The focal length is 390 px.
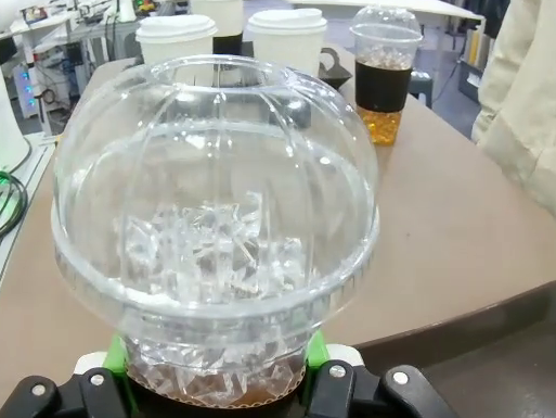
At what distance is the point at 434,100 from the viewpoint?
2.967 m

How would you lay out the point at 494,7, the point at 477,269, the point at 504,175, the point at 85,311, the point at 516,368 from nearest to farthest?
the point at 516,368 < the point at 85,311 < the point at 477,269 < the point at 504,175 < the point at 494,7

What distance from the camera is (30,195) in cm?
64.8

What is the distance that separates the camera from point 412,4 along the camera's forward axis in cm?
192.4

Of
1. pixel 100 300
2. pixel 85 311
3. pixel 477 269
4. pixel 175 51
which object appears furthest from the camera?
pixel 175 51

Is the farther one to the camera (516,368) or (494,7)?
(494,7)

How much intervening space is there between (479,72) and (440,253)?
3.301 meters

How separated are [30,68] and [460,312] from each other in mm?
2590

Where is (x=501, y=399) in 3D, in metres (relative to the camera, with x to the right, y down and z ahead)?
(0.156, 0.131, 0.219)

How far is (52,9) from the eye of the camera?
1909 mm

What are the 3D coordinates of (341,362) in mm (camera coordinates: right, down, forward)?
(18, 41, 100)

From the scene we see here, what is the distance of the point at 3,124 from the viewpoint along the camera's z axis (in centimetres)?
66.7

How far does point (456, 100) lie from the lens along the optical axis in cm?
299.4

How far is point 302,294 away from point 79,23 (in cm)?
273.1

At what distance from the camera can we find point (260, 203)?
0.091m

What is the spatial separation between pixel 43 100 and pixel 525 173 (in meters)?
2.664

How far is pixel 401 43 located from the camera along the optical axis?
0.407 metres

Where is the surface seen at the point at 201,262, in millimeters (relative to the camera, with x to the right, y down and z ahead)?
(-17, 12, 86)

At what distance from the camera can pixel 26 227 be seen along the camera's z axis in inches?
14.38

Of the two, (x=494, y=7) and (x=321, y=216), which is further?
(x=494, y=7)

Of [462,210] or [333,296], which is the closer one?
[333,296]

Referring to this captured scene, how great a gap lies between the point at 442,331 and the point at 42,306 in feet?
1.030

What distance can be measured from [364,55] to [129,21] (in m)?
2.112
